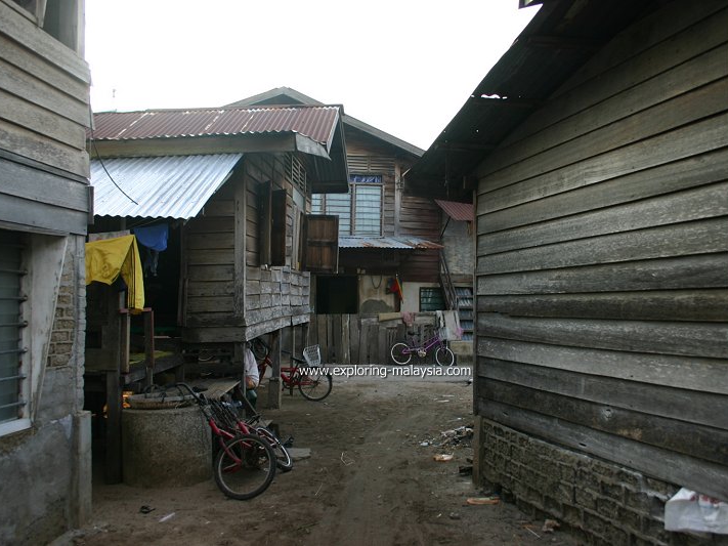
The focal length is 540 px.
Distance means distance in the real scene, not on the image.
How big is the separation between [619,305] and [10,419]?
5.00 metres

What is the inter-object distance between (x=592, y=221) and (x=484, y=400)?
8.73 ft

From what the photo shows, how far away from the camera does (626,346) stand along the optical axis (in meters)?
4.18

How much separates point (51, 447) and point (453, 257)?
16216mm

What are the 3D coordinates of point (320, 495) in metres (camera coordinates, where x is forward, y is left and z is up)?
(6.28, 0.49, -2.56)

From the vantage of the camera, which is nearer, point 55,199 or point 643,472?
point 643,472

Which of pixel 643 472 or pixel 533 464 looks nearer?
pixel 643 472

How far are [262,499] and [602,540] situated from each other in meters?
3.55

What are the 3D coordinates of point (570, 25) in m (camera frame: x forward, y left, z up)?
(4.35, -1.67, 2.00)

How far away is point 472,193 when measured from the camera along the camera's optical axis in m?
6.98

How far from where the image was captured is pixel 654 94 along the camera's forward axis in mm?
4039

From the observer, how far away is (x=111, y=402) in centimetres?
673

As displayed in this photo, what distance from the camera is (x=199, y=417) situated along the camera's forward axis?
6.51 m

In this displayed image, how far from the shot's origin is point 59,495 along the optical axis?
4.84m

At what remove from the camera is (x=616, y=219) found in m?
4.33

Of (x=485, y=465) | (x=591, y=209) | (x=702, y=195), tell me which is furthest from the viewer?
(x=485, y=465)

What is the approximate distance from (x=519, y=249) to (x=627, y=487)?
8.11ft

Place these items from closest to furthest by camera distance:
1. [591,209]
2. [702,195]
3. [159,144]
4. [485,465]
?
[702,195], [591,209], [485,465], [159,144]

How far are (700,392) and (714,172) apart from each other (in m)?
1.44

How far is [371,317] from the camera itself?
17891 millimetres

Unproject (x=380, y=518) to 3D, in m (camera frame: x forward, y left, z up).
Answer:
(5.57, -0.17, -2.52)

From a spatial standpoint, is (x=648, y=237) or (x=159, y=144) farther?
(x=159, y=144)

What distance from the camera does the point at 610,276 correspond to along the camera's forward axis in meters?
4.37
